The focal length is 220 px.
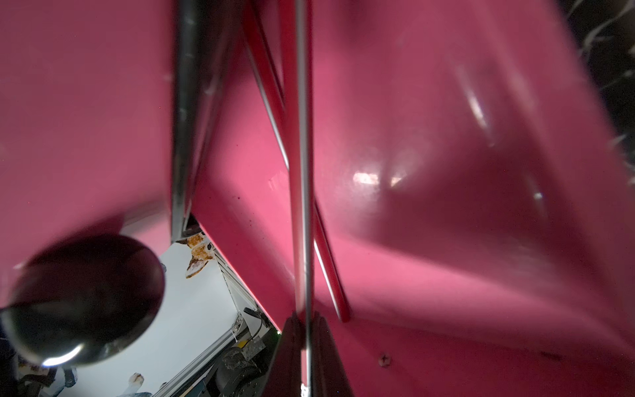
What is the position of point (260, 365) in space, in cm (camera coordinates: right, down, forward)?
(-8.4, 26.8, 39.2)

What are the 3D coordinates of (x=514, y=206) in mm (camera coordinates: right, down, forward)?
(54, 1, 58)

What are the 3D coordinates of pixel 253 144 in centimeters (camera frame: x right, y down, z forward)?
(-2.7, -2.6, 10.8)

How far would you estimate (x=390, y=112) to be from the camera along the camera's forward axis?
0.061 meters

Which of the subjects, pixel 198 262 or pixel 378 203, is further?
pixel 198 262

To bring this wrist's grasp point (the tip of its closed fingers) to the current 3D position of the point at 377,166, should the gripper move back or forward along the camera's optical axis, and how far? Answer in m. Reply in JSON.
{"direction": "back", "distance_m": 0.019}

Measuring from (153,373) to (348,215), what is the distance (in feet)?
2.593

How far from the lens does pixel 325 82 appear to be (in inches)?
2.62

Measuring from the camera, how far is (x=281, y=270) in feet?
0.570

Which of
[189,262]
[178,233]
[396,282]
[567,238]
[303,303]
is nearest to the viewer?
[567,238]

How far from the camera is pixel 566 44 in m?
0.039

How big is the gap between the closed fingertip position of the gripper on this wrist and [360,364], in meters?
0.050

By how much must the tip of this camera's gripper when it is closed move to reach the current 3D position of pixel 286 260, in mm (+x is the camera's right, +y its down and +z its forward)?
(-17, -9, 72)

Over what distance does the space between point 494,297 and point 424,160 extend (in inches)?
2.13

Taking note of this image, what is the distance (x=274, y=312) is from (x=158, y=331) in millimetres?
611

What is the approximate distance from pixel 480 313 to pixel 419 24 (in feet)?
0.308

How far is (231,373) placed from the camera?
7.3 cm

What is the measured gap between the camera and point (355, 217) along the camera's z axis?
100 millimetres

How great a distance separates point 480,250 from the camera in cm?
7.2

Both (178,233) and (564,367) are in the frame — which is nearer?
(564,367)

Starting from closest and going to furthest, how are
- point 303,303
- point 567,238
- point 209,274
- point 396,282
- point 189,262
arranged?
point 567,238
point 303,303
point 396,282
point 189,262
point 209,274

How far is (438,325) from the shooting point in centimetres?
10.3

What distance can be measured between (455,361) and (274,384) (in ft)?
0.269

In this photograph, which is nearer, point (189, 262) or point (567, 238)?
point (567, 238)

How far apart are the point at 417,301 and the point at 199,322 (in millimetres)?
738

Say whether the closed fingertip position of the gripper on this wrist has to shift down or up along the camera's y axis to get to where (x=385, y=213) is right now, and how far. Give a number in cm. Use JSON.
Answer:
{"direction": "up", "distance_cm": 4.6}

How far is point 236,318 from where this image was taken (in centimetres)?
76.2
